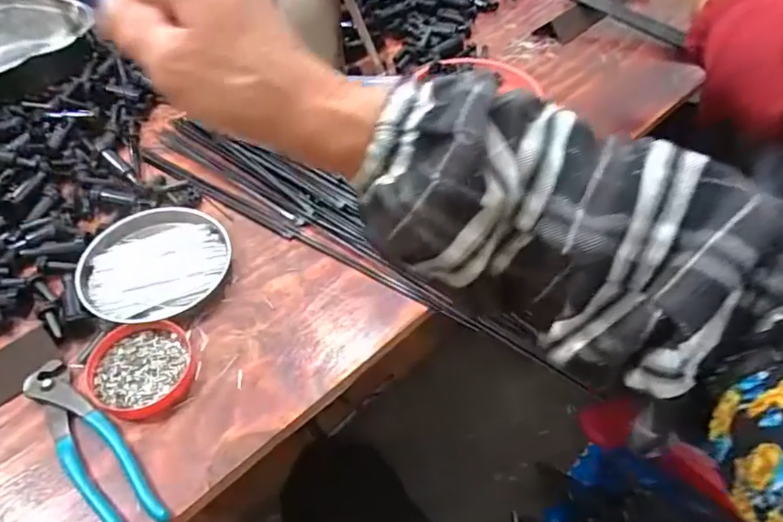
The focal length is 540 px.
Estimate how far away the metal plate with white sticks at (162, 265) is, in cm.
49.5
